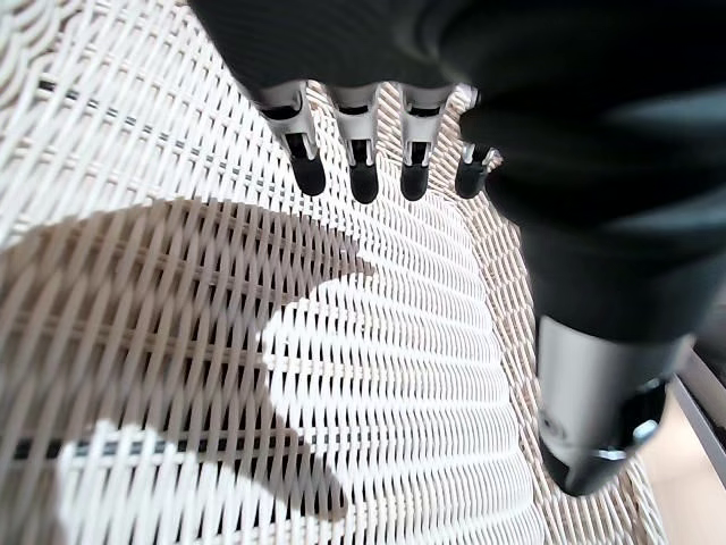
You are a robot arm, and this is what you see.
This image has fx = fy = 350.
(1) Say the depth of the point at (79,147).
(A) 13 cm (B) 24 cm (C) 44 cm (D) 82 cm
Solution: (A)
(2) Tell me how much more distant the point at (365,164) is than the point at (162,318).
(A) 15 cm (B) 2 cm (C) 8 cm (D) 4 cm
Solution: (B)
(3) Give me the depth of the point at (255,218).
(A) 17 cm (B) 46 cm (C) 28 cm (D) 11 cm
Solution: (A)
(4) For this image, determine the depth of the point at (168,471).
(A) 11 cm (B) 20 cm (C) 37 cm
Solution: (A)
